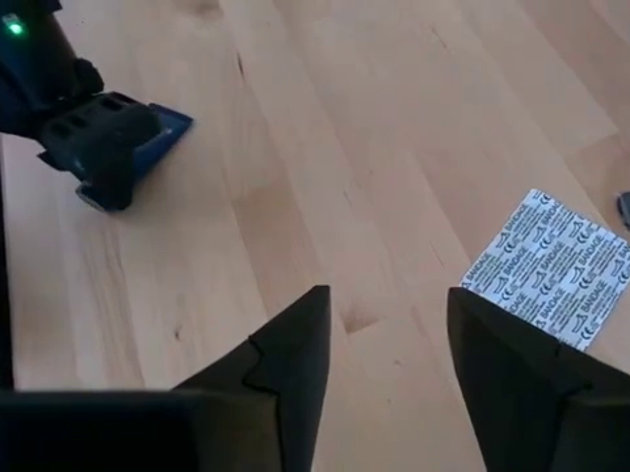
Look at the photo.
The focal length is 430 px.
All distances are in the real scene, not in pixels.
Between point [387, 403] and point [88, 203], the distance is 28 cm.
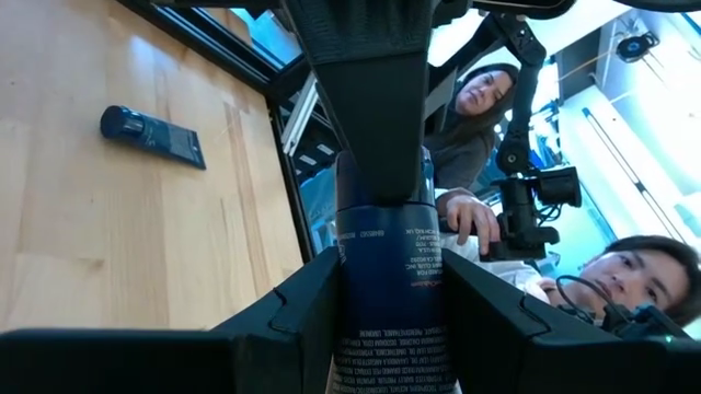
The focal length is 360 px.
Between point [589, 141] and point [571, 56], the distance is 97 cm.
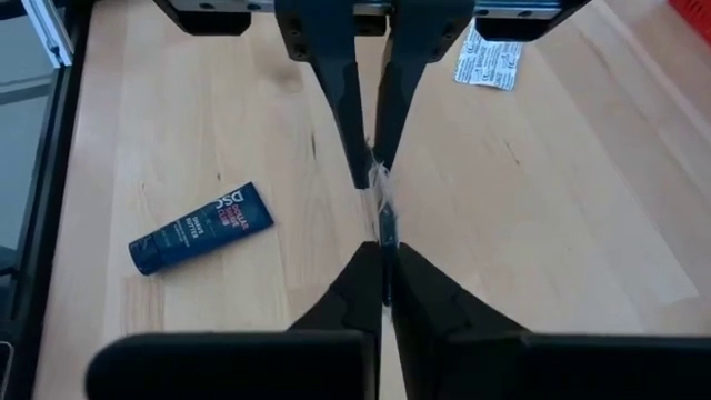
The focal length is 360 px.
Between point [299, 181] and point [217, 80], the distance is 15 cm.
